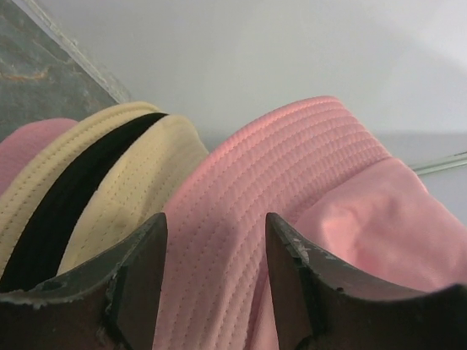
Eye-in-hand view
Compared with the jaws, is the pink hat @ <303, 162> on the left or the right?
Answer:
right
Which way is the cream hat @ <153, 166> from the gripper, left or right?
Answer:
left
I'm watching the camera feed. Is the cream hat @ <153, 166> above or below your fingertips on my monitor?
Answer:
above
